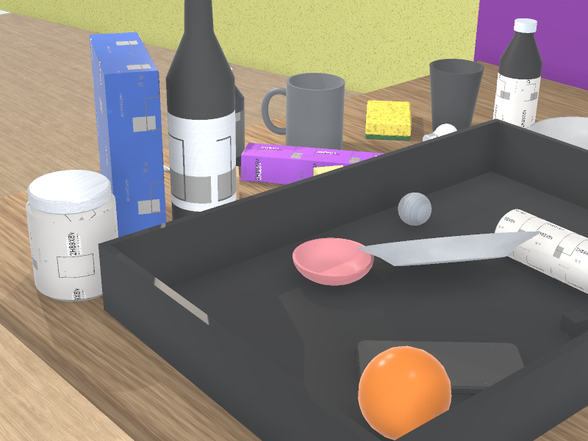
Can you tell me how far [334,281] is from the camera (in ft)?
3.178

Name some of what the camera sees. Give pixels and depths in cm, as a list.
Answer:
- mug [310, 110]: 128.7 cm
- sponge [388, 120]: 138.9 cm

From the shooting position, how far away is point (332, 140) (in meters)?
1.314

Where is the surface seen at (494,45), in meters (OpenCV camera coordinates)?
(0.372, -0.324, 1.744)

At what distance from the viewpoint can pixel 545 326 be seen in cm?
92.6

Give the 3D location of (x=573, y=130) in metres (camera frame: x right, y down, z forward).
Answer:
(0.408, -0.131, 1.369)

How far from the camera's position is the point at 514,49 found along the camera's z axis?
1300mm

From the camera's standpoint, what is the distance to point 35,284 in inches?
38.41

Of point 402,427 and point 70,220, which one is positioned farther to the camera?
point 70,220

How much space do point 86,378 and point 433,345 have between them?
1.052ft

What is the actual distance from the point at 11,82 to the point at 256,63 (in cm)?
114.6

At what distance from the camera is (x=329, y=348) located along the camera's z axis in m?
0.885

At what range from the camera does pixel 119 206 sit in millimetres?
1015

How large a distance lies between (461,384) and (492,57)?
1.059 meters

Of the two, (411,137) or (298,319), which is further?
(411,137)

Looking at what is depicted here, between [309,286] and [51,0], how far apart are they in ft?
15.317

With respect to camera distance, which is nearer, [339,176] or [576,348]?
[576,348]

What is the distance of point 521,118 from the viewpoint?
1.328m
